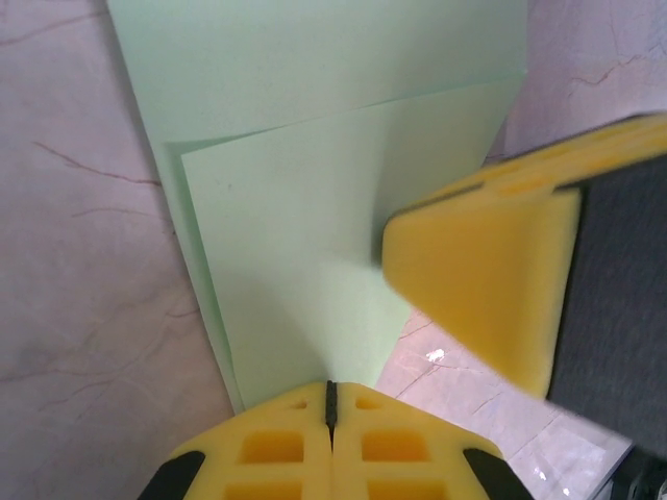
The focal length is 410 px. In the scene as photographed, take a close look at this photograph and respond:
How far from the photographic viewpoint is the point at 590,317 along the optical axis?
0.061m

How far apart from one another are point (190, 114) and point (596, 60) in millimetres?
136

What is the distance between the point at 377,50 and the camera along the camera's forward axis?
0.266ft

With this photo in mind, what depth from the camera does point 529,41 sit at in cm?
11.0

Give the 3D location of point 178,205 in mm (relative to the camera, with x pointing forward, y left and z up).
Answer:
(65, 24, 7)

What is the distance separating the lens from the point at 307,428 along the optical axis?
7.0 centimetres

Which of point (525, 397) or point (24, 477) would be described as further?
point (525, 397)

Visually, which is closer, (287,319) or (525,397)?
(287,319)

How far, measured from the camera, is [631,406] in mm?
62

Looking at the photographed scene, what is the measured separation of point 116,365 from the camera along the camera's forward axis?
0.214ft

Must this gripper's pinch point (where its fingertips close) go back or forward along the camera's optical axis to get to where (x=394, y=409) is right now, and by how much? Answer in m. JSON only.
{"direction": "back", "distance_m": 0.017}

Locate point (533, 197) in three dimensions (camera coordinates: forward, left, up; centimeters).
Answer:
(6.2, -3.1, 0.8)

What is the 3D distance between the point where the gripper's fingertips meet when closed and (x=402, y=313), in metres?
0.028

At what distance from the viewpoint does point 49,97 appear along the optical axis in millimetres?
52

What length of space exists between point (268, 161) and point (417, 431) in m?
0.053

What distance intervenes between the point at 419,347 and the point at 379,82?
0.068 metres

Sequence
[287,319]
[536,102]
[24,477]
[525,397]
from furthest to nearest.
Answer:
[525,397]
[536,102]
[287,319]
[24,477]

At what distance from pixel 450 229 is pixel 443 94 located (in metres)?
0.039

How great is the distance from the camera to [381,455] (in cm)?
7.2

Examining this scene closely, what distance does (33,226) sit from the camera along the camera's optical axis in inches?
2.15

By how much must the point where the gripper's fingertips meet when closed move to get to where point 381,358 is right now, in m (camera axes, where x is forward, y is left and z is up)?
(0.009, -0.013, 0.008)

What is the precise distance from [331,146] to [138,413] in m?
0.059

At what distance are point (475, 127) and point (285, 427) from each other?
8.3cm

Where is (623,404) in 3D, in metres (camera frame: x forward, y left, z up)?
(0.062, -0.046, -0.024)

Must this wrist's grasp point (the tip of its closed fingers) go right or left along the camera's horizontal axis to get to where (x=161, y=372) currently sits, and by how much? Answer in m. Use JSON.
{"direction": "left", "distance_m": 0.029}

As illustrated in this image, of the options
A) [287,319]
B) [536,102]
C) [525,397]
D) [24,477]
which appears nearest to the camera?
[24,477]
